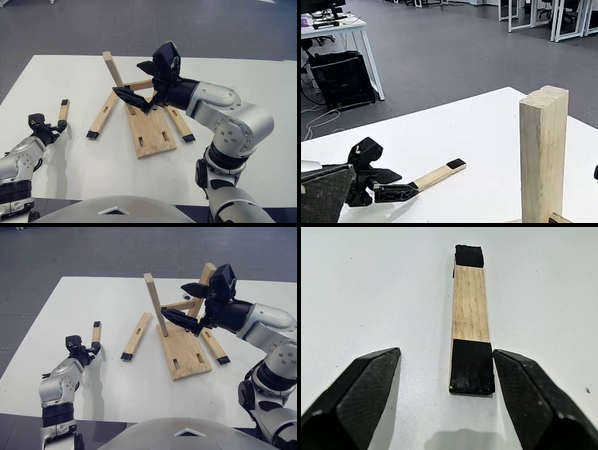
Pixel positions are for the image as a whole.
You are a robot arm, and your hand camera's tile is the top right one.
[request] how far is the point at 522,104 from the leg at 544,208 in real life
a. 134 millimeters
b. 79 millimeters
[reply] b
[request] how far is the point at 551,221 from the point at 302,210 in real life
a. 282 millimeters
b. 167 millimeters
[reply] b
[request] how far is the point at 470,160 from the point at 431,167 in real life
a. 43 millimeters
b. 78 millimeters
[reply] b
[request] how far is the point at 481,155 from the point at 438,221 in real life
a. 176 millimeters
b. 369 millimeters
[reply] a
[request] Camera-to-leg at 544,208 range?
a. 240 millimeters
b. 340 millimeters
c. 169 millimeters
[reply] c
